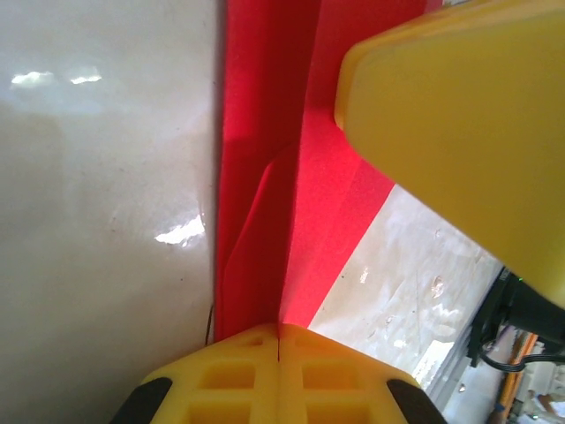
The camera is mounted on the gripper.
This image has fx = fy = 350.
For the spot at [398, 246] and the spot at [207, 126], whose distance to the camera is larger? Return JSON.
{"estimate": "spot at [398, 246]"}
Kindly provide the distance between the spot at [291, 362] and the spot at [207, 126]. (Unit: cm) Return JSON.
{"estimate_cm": 4.9}
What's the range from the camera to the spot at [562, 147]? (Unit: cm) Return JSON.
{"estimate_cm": 3.4}
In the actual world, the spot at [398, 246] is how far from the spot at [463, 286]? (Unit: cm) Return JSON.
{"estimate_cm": 15.3}
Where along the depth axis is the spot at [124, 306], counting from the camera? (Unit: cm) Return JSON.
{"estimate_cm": 6.3}
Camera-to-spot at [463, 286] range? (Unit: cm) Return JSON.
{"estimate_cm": 26.5}
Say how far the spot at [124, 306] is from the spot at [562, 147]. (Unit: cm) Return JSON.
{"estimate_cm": 6.7}
